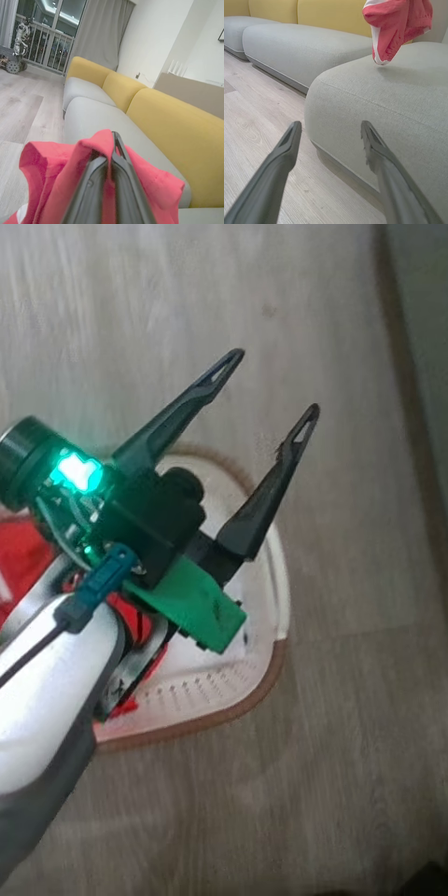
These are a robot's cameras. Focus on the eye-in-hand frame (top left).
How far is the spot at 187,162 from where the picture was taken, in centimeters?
86
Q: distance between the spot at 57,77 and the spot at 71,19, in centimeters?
133
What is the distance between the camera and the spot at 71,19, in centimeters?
343
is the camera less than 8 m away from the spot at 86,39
yes
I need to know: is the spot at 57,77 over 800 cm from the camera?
no
